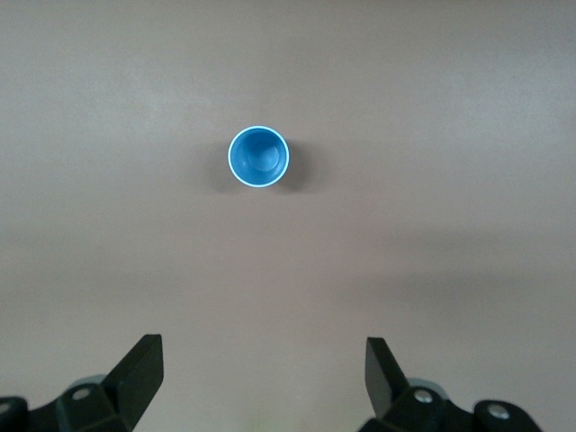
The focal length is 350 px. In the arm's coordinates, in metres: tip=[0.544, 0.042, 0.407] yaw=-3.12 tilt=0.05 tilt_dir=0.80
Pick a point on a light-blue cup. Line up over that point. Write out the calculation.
Light-blue cup: at (258, 153)
Spot straight below the gripper: (290, 215)
Offset right in the picture ≈ -0.049 m
Offset up in the picture ≈ 0.100 m
Picture right, in the arm's axes = (cos(yaw), sin(yaw)) = (cos(-3.12), sin(-3.12)) = (-1.000, -0.022)
Picture up, in the arm's axes = (-sin(yaw), cos(yaw)) = (0.022, -1.000)
Move = offset right × picture right + offset up × picture up = -0.049 × (-1.000, -0.022) + 0.100 × (0.022, -1.000) = (0.051, -0.099) m
New position = tip + move = (0.544, 0.042) + (0.051, -0.099) = (0.595, -0.057) m
Distance to move = √(0.051² + (-0.099)²) = 0.111 m
Lined up before the move (within 0.02 m)? 0.111 ≥ 0.02, so no
